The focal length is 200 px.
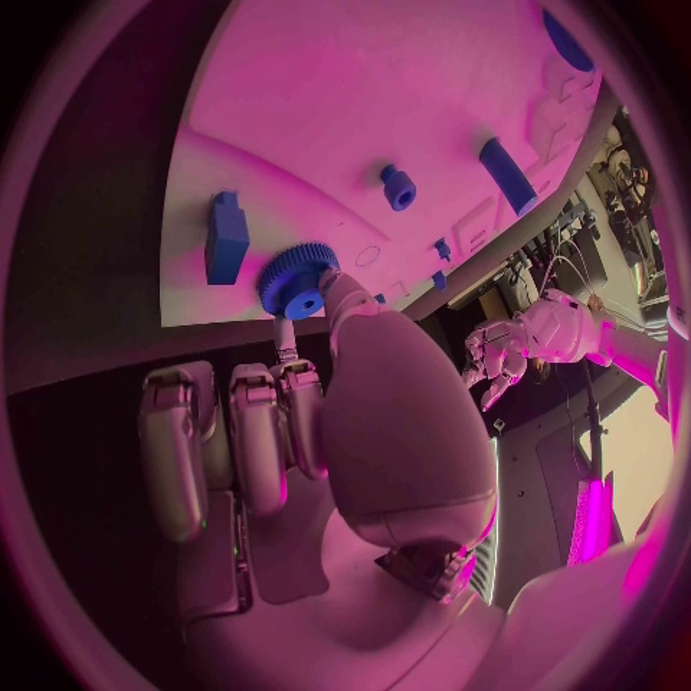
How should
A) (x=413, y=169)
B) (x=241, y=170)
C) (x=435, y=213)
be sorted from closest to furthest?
1. (x=241, y=170)
2. (x=413, y=169)
3. (x=435, y=213)

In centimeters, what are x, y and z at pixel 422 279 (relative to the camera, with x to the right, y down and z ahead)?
(13.4, -8.4, 29.3)

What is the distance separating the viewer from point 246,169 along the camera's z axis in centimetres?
6.4

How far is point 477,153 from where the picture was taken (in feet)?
0.30

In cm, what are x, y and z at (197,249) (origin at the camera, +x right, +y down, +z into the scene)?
(-7.6, -4.1, 8.4)

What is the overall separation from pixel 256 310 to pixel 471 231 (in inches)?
9.78

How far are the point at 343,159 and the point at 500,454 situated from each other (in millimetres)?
2972

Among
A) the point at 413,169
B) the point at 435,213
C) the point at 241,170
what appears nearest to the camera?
the point at 241,170

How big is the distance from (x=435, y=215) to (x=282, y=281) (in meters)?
0.14

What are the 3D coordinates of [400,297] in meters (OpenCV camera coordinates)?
(0.105, -0.066, 0.321)

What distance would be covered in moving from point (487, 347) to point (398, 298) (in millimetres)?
170

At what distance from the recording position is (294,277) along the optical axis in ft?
0.40

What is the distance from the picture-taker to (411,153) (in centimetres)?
8.2

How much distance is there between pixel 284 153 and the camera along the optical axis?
6.3cm

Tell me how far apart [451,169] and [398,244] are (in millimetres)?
73

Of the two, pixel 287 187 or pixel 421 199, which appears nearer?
pixel 287 187

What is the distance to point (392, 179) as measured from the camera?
0.267ft

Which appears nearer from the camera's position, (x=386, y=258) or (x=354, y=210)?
(x=354, y=210)

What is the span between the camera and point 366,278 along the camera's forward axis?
20.3 cm

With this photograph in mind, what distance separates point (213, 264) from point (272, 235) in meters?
0.05

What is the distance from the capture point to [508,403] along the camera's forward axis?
201.4 centimetres

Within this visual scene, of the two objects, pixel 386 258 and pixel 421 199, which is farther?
pixel 386 258

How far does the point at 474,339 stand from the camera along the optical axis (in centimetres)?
28.0
